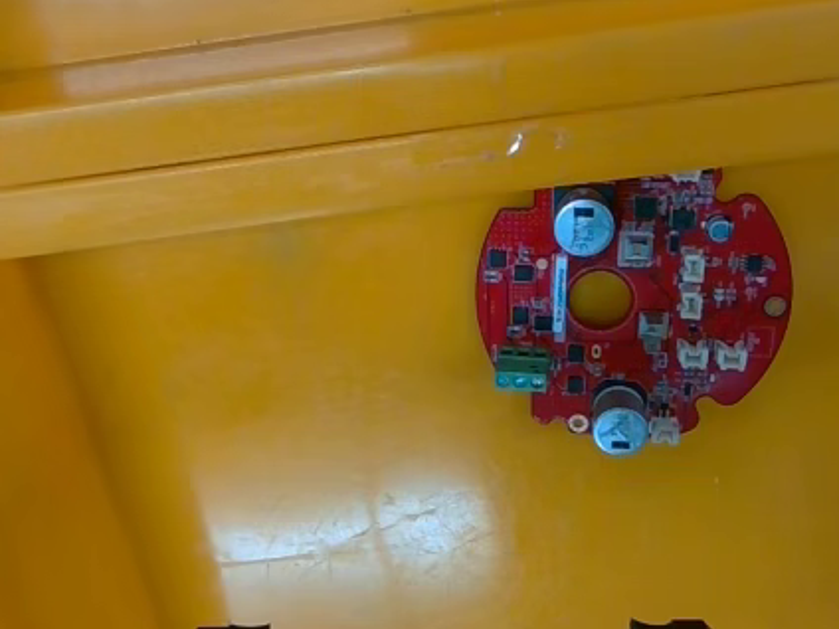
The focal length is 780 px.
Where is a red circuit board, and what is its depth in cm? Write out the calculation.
Position in the image: (746, 293)
Edges: (479, 325), (790, 291)
Size in pixels = √((790 − 479)² + (325 − 291)²) = 313 px
Actual size ≈ 9.1 cm
Depth = focal length × actual size / size in pixels = 780 × 9.1 / 313 = 22.7 cm
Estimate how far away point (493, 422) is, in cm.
25.6
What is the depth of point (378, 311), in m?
0.24
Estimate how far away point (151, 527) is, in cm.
27.2
